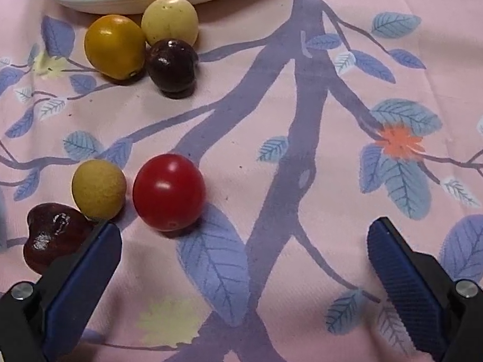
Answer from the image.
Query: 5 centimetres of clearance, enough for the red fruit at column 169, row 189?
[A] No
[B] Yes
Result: [B]
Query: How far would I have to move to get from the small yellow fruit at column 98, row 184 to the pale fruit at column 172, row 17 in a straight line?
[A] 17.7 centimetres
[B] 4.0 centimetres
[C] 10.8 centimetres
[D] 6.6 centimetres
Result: [C]
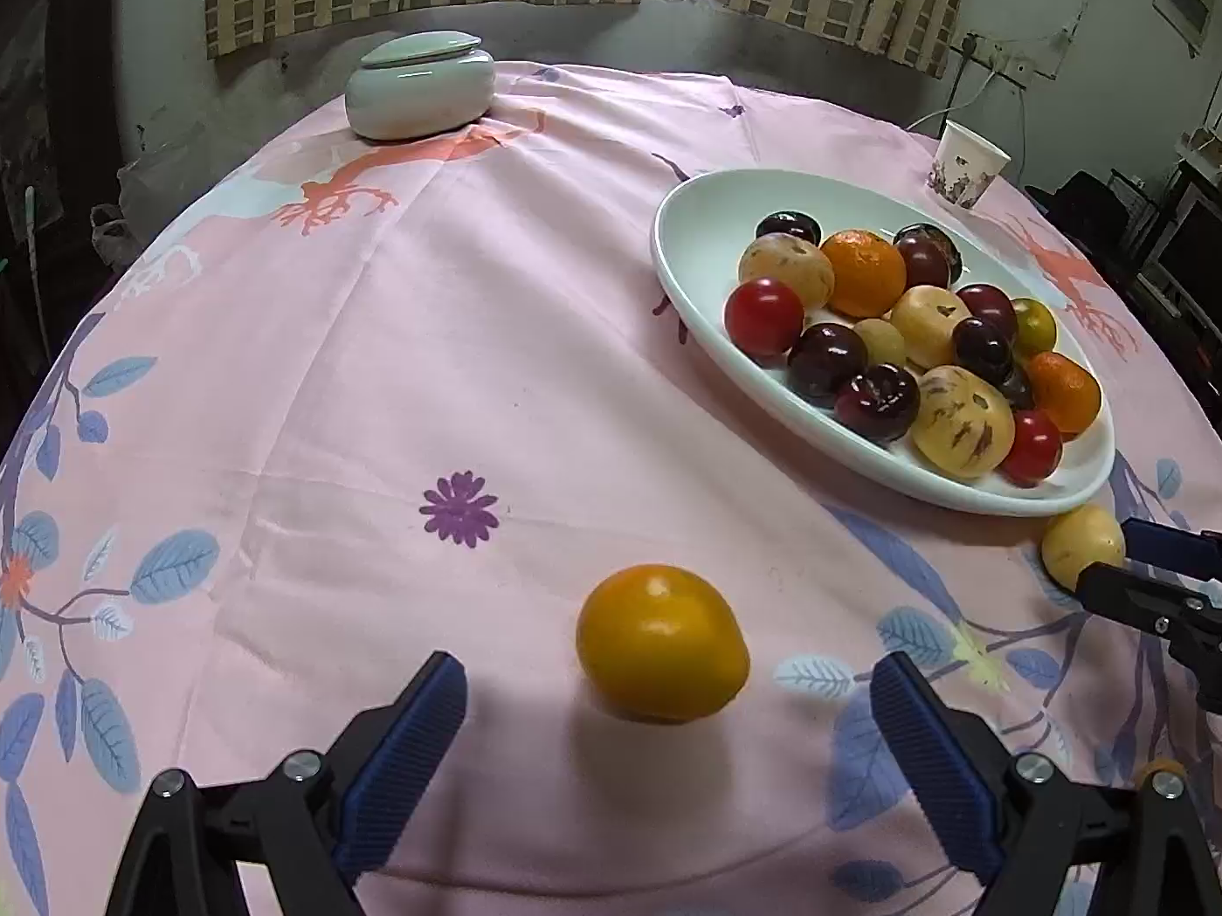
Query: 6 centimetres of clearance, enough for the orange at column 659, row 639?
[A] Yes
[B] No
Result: [A]
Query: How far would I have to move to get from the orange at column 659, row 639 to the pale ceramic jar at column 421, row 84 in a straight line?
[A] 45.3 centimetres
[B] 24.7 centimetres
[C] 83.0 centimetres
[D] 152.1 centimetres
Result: [A]
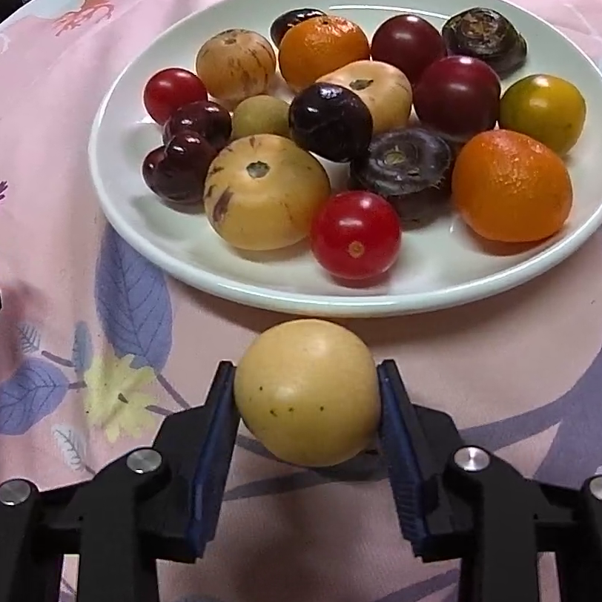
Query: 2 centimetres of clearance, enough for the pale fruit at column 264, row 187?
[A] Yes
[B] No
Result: [B]
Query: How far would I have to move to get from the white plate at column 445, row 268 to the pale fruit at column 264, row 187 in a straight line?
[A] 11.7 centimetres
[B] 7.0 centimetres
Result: [B]
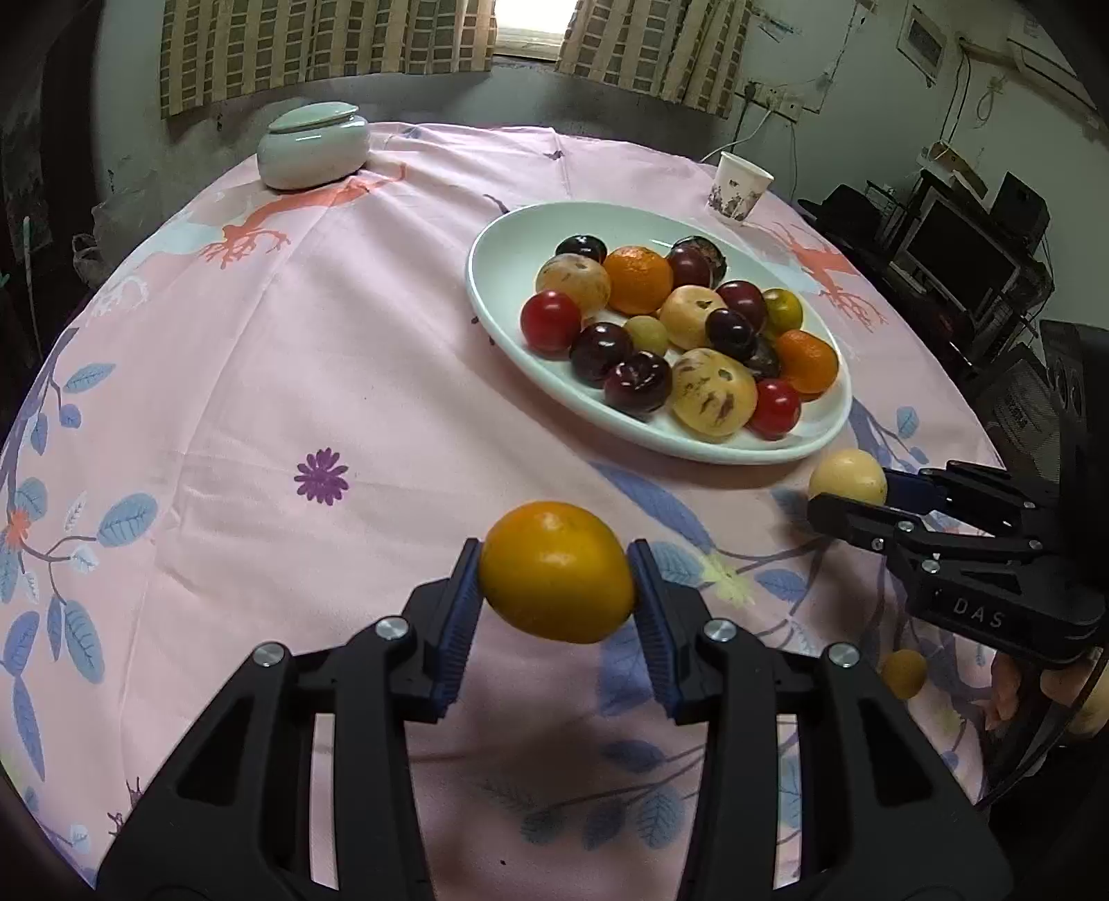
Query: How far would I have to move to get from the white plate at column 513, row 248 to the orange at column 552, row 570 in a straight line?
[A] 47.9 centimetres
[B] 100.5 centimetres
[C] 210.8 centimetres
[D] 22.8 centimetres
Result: [D]
